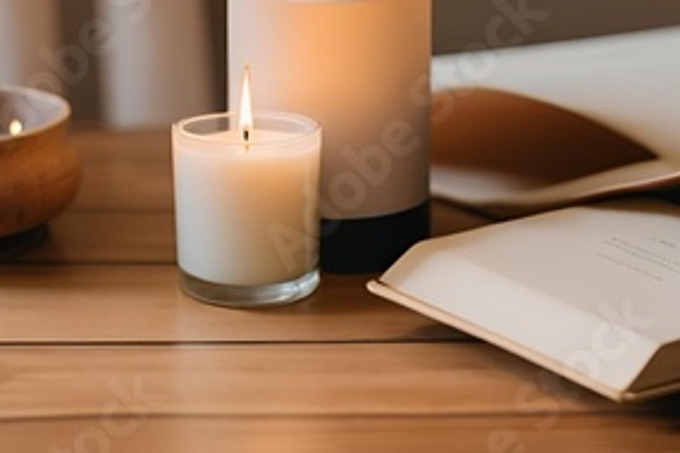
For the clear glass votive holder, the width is 59 mm.
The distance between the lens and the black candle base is 994 mm.
